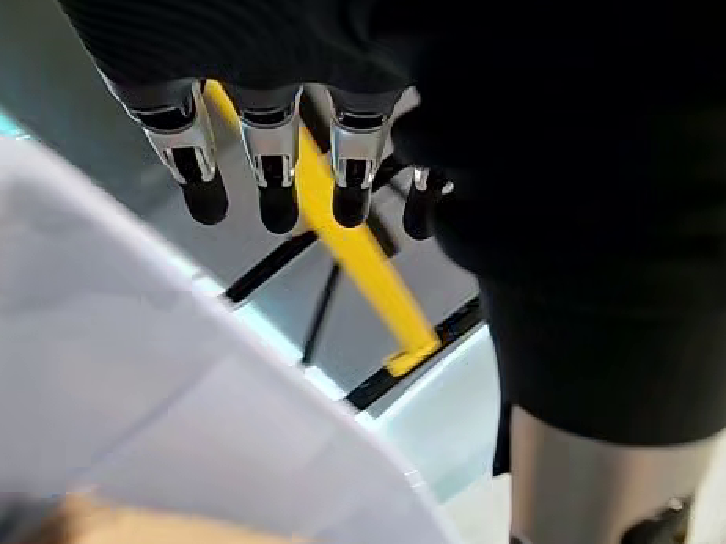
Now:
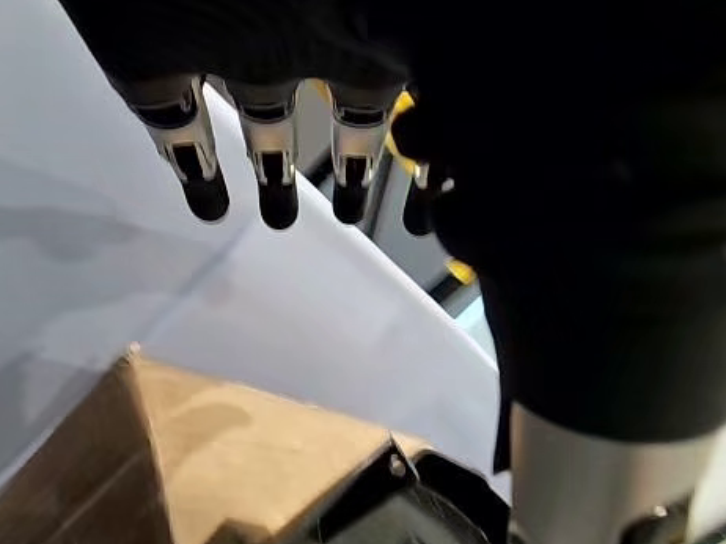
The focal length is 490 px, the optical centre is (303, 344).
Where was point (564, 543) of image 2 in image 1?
on the gripper
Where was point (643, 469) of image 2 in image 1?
on the gripper
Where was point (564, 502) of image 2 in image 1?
on the gripper
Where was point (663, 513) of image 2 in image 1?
on the gripper
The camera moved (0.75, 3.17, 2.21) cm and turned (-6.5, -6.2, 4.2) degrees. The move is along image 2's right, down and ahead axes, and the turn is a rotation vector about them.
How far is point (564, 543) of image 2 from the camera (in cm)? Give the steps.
Same point in image 1: it moves with the camera, so can't triangulate
Depth ≈ 7.4 cm
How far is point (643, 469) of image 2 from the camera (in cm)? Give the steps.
Same point in image 1: it moves with the camera, so can't triangulate
Depth ≈ 6.3 cm
